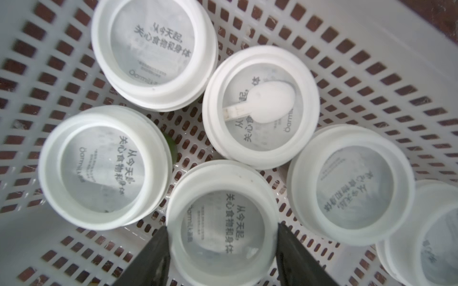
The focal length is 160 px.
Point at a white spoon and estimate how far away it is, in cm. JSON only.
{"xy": [269, 102], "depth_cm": 9.8}
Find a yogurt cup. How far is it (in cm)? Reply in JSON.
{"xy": [105, 165], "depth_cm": 10.0}
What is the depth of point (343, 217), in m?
0.102
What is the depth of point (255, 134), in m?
0.099
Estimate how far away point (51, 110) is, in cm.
10.7
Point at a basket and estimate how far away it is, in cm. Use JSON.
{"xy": [382, 63], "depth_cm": 8.6}
